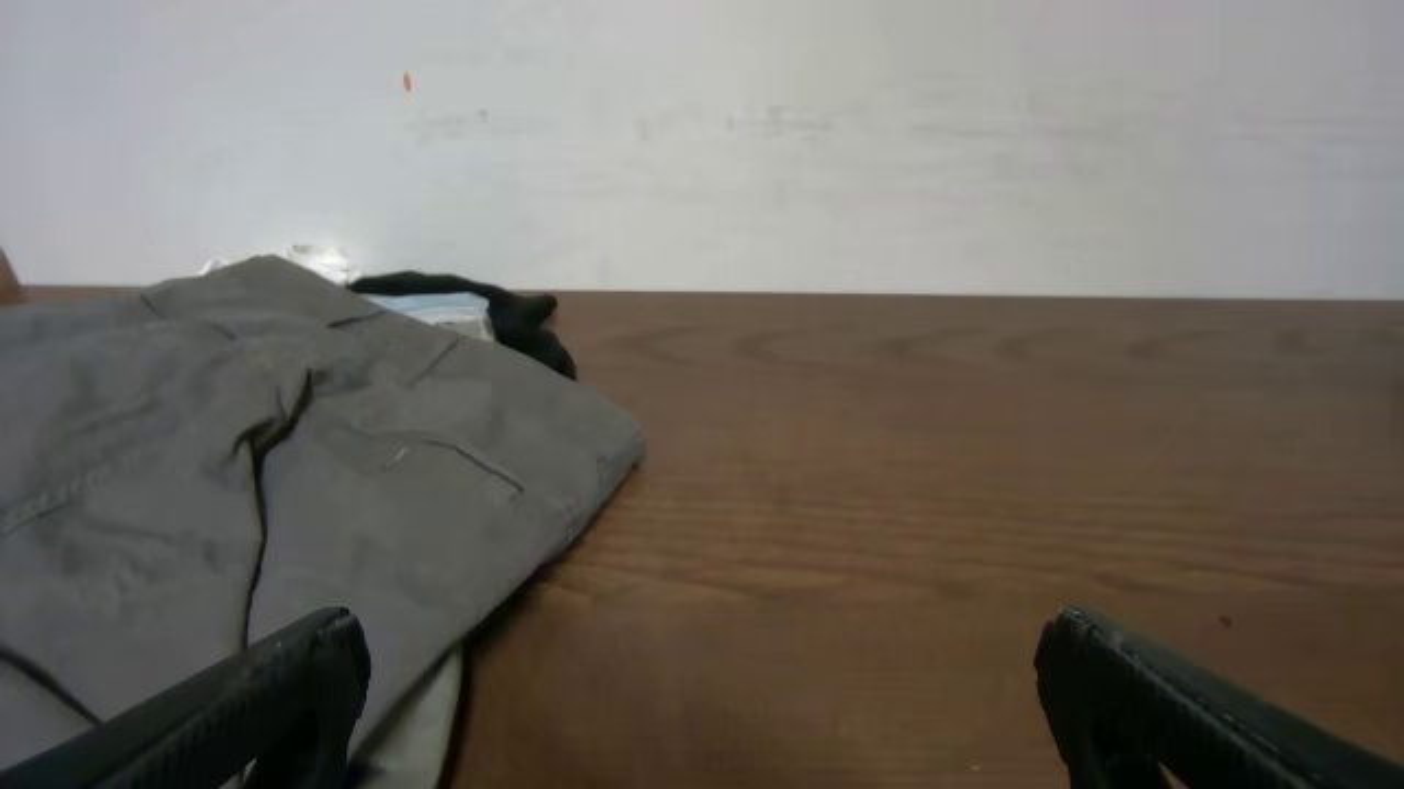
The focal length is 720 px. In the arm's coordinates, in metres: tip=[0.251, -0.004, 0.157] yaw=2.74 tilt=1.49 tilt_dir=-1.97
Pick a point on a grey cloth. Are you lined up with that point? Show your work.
Grey cloth: pixel (314, 452)
Going straight down, the gripper lands: below the image
Offset right in the image: about -0.186 m
Offset up in the image: about 0.215 m
Image right, in the arm's axes = (cos(yaw), sin(yaw)) = (cos(2.74), sin(2.74)) = (-0.920, 0.391)
Image up, in the arm's axes = (-sin(yaw), cos(yaw)) = (-0.391, -0.920)
Move = offset right * image right + offset up * image up = -0.186 * (-0.920, 0.391) + 0.215 * (-0.391, -0.920) = (0.087, -0.271) m
Target = tip + move = (0.251, -0.004) + (0.087, -0.271) = (0.338, -0.275) m
Distance to move = sqrt(0.087^2 + (-0.271)^2) = 0.285 m
Lined up (within 0.02 m)? 0.285 >= 0.02, so no
